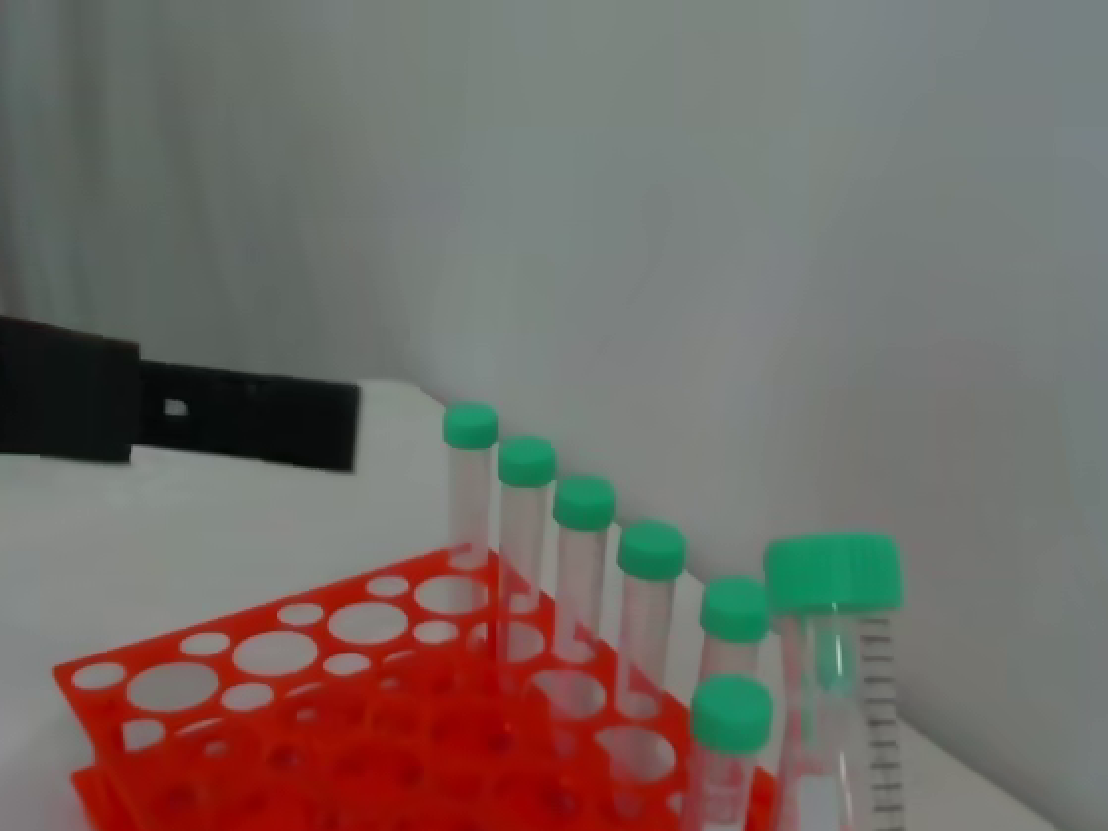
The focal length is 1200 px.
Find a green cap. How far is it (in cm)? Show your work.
Location: (730, 718)
Edge pixels: (690, 714), (772, 714)
Apparent span = 772 − 690 = 82 px
Actual span ≈ 2.0 cm
Distance from the camera = focal length × actual span / apparent span = 1200 × 2.0 / 82 = 29.3 cm
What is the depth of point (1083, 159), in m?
0.385
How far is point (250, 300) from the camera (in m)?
0.936
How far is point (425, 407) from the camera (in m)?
0.739
